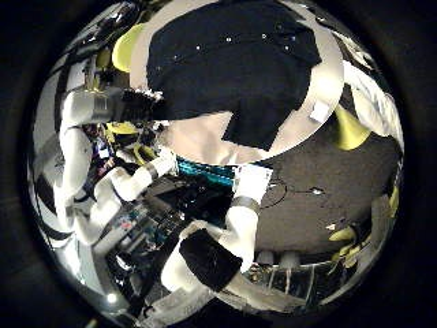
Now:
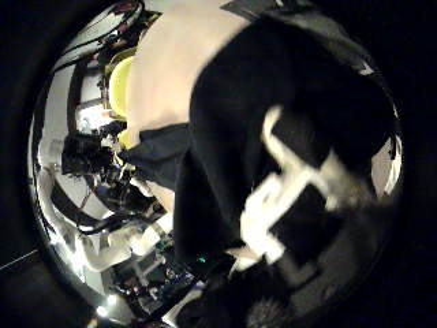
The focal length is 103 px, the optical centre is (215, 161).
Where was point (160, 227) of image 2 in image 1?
[154, 167]
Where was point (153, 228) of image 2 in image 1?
[145, 168]
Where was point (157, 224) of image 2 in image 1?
[150, 164]
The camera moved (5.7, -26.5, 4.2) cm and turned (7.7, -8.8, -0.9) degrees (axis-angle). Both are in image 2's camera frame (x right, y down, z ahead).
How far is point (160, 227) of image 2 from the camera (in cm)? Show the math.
In image 1: (154, 167)
Lens distortion: too large to triangulate
Depth by eye: about 44.4 cm
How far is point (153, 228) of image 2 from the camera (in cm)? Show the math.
In image 1: (145, 168)
Lens distortion: too large to triangulate
Depth by eye: about 41.9 cm
